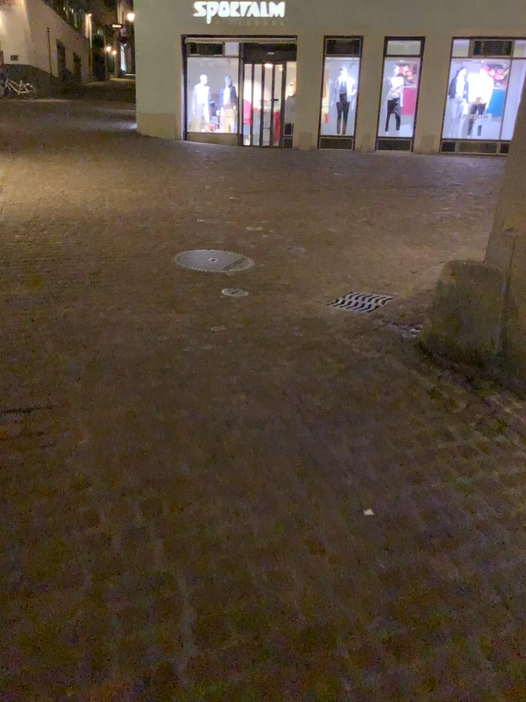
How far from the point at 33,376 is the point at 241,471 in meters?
1.24

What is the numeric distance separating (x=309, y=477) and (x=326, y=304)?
209 cm

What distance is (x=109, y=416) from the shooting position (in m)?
2.51

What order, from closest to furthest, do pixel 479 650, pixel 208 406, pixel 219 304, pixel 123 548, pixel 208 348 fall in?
pixel 479 650 < pixel 123 548 < pixel 208 406 < pixel 208 348 < pixel 219 304

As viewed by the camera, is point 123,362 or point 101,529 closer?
point 101,529

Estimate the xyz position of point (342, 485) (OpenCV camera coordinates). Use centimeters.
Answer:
(31, 54, 219)

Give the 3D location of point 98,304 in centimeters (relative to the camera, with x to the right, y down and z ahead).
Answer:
(-108, -26, 381)

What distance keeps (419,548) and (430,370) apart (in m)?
1.44

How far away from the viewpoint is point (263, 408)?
2.68 metres

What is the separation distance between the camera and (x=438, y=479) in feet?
7.48

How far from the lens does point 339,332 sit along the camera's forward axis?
362 cm

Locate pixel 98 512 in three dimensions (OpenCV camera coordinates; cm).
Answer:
(-55, 57, 193)

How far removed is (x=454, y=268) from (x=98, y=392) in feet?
6.92

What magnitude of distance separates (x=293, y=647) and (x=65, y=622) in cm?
60

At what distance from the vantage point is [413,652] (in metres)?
1.54

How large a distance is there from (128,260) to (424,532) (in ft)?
11.5

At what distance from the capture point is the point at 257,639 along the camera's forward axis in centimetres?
153

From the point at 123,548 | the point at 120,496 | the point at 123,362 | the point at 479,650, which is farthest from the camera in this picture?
the point at 123,362

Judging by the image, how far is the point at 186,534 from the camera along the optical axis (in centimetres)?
187

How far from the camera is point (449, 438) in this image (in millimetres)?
2576

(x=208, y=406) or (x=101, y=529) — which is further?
(x=208, y=406)

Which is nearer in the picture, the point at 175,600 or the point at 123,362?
the point at 175,600

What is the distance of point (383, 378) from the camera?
3055 mm
